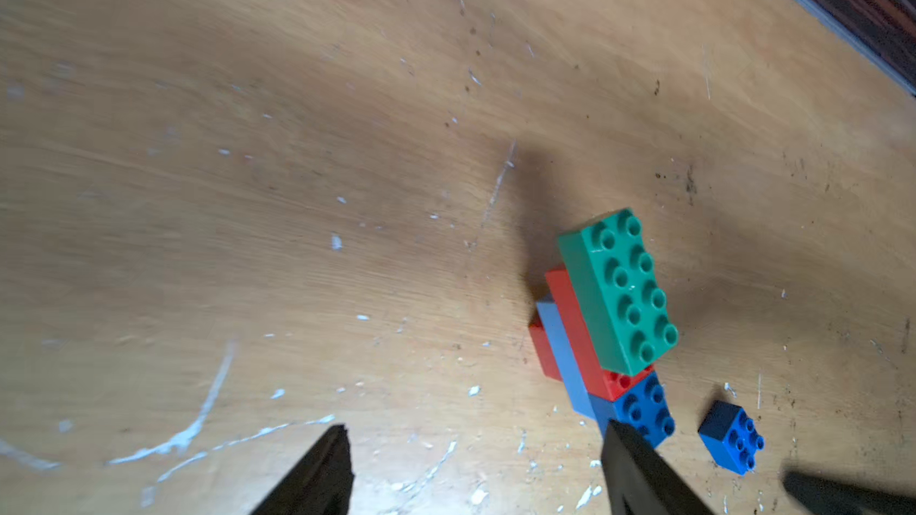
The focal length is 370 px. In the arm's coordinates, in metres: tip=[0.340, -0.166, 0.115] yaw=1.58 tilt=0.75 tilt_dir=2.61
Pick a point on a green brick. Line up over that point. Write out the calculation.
Green brick: pixel (620, 294)
Going straight down, the gripper lands at: (383, 368)
Offset right in the image ≈ 0.085 m
Offset up in the image ≈ 0.035 m
Image right, in the arm's axes = (cos(yaw), sin(yaw)) = (cos(1.58), sin(1.58)) = (-0.009, 1.000)
Image up, in the arm's axes = (-sin(yaw), cos(yaw)) = (-1.000, -0.009)
Move = offset right * image right + offset up * image up = 0.085 * (-0.009, 1.000) + 0.035 * (-1.000, -0.009) = (-0.036, 0.085) m
New position = tip + move = (0.340, -0.166) + (-0.036, 0.085) = (0.304, -0.081) m
Distance to move = sqrt((-0.036)^2 + 0.085^2) = 0.092 m
Already lined up (within 0.02 m)? 0.092 >= 0.02, so no
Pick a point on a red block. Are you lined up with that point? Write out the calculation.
Red block: pixel (586, 355)
Going straight down, the gripper lands at: (383, 368)
Offset right in the image ≈ 0.087 m
Offset up in the image ≈ 0.007 m
Image right, in the arm's axes = (cos(yaw), sin(yaw)) = (cos(1.58), sin(1.58)) = (-0.009, 1.000)
Image up, in the arm's axes = (-sin(yaw), cos(yaw)) = (-1.000, -0.009)
Move = offset right * image right + offset up * image up = 0.087 * (-0.009, 1.000) + 0.007 * (-1.000, -0.009) = (-0.008, 0.087) m
New position = tip + move = (0.340, -0.166) + (-0.008, 0.087) = (0.332, -0.079) m
Distance to move = sqrt((-0.008)^2 + 0.087^2) = 0.087 m
Lined up (within 0.02 m)? 0.087 >= 0.02, so no
